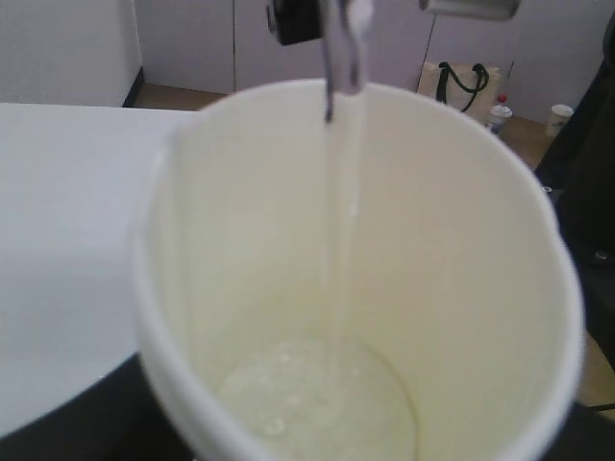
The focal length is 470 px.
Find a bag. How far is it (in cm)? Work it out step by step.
Location: (466, 86)
Edge pixels: (421, 78), (494, 97)
Span in pixels = sqrt((494 - 421)^2 + (97 - 78)^2) = 75 px
Real span ≈ 32.3 cm
Distance = focal length * real span / span in pixels = 470 * 32.3 / 75 = 202.4 cm
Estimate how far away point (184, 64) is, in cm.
181.8
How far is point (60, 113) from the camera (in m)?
0.435
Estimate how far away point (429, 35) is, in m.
1.877
